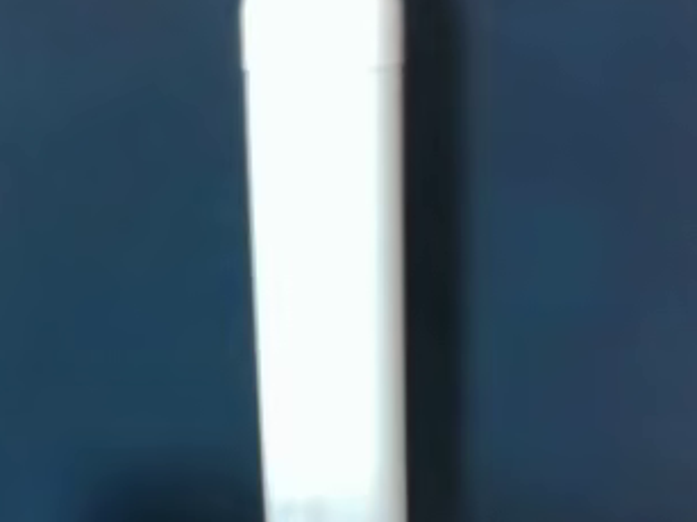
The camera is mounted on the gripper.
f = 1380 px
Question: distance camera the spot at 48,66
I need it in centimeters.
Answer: About 15.6 centimeters from the camera.

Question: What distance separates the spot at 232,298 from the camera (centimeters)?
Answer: 16.4 centimeters.

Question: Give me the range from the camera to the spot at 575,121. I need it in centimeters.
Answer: The spot at 575,121 sits about 16.0 centimeters away.

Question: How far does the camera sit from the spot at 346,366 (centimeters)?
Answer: About 15.1 centimeters.

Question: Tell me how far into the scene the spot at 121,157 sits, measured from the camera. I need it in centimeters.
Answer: Roughly 15.9 centimeters from the viewpoint.

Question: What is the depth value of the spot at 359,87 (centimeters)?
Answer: Approximately 14.4 centimeters.

